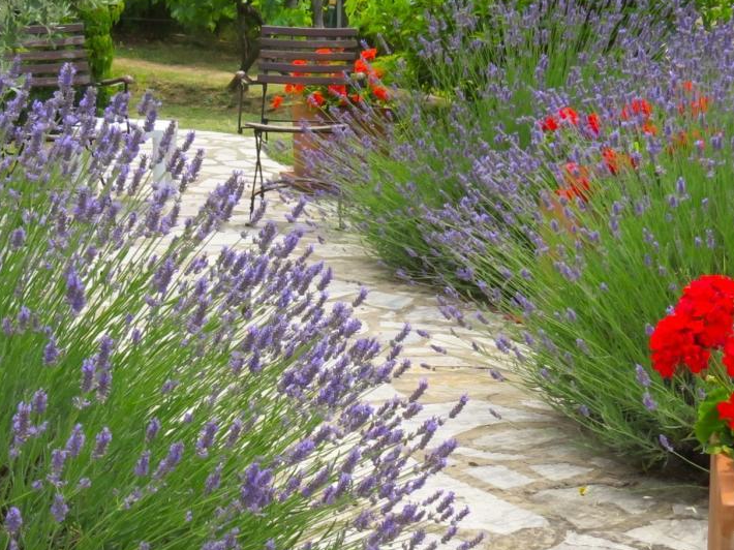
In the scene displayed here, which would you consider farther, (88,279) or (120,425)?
(88,279)

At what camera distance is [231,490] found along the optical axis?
2477 millimetres

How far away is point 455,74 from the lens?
7703 millimetres

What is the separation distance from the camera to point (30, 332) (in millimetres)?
2506

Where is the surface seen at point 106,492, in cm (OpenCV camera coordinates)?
(-45, 38, 233)

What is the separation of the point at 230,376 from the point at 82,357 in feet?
1.02

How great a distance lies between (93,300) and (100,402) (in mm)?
706

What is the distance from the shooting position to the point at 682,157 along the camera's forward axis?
486cm

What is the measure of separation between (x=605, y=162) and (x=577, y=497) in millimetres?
1385

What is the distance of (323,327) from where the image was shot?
10.5ft

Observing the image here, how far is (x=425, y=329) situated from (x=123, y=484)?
3652 millimetres

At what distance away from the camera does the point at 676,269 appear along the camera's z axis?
4.36 meters

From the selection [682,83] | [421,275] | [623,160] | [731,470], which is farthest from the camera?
[421,275]

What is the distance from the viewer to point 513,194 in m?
5.33

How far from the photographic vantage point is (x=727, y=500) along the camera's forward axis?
90.6 inches

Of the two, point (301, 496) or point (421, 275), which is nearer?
point (301, 496)

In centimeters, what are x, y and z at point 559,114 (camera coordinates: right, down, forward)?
(79, -66, 572)

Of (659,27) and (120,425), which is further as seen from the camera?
(659,27)

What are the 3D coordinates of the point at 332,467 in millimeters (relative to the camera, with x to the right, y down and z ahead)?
(-74, 413, 2908)

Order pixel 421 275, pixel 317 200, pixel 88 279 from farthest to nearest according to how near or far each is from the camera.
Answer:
pixel 317 200
pixel 421 275
pixel 88 279

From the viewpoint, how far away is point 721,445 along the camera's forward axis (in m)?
2.46

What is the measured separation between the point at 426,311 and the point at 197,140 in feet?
21.1

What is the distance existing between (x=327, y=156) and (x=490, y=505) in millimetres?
4111
